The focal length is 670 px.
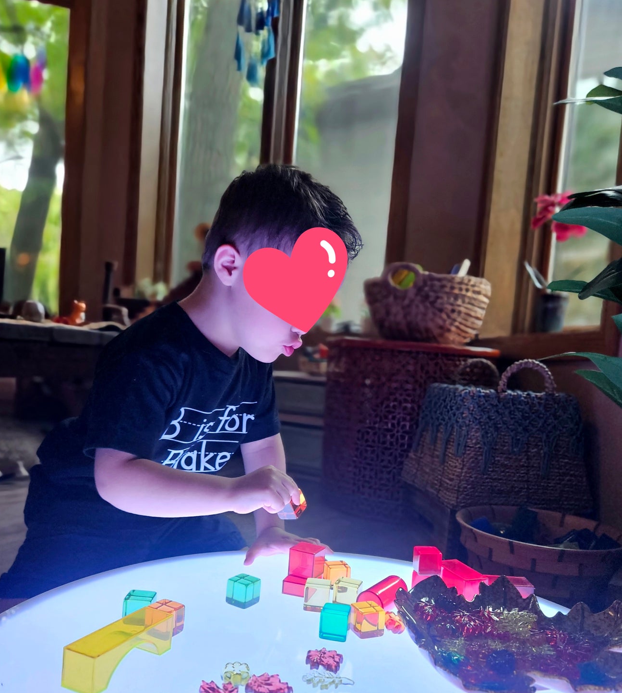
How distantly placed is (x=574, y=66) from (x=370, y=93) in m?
0.91

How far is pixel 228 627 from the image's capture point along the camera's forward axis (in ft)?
2.02

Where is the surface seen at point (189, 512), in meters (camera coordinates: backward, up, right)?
(-0.76, -0.19, -0.14)

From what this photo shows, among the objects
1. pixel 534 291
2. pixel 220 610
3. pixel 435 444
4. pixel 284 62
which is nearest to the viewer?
pixel 220 610

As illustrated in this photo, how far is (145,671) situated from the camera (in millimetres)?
526

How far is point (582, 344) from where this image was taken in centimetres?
157

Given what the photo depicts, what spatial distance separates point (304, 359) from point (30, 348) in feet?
3.40

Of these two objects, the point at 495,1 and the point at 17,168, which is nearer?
the point at 495,1

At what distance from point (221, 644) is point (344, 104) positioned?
2.66 meters

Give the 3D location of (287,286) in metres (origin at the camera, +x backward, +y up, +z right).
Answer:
(-0.72, 0.06, -0.03)

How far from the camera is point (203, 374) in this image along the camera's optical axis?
0.91 meters

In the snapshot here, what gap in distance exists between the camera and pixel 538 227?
6.42 ft

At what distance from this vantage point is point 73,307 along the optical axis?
2.47m

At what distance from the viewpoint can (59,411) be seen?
9.21 feet

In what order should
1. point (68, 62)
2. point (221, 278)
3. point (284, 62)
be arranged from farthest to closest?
point (68, 62), point (284, 62), point (221, 278)

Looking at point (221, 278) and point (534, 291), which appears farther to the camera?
point (534, 291)

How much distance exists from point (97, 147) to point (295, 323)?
345 cm

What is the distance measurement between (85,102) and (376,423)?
2.85m

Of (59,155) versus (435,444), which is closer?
(435,444)

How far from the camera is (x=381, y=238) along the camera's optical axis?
270cm

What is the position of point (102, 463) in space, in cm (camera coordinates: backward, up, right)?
(-79, -14, -25)

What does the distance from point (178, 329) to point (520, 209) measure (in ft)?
5.16

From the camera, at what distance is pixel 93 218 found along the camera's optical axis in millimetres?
3830
